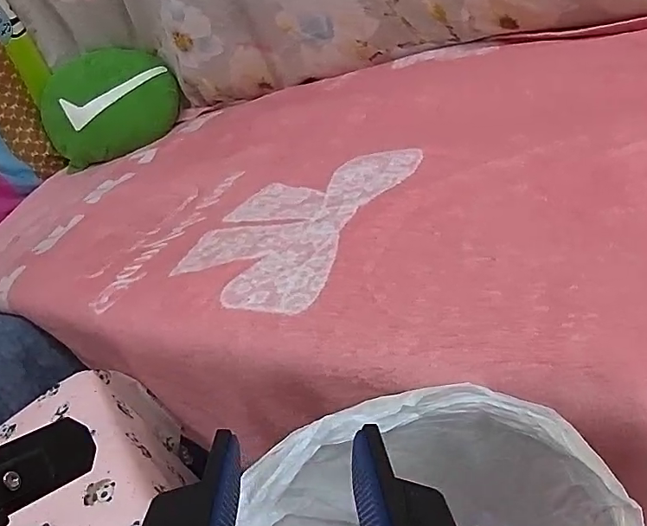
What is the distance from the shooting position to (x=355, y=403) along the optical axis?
0.379 m

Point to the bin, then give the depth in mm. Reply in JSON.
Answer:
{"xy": [552, 421], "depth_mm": 278}

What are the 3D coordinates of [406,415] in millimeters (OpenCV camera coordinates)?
(53, 96, 330)

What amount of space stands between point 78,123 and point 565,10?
41.59 inches

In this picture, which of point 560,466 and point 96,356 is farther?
point 96,356

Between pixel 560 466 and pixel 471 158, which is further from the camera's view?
pixel 471 158

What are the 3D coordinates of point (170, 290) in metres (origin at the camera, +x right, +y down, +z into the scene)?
(-0.155, 0.026, 0.533)

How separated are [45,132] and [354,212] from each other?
40.15 inches

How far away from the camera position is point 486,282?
37.5 cm

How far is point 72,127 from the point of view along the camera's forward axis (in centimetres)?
116.7

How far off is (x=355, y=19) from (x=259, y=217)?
1.682 ft

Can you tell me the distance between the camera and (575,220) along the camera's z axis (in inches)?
15.20

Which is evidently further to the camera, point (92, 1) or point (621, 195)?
point (92, 1)

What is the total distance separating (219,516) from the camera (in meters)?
0.091

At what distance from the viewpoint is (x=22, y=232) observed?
99.2cm

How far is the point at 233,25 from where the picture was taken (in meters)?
1.030

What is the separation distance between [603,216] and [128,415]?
1.625 ft

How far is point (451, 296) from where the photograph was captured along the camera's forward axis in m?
0.377
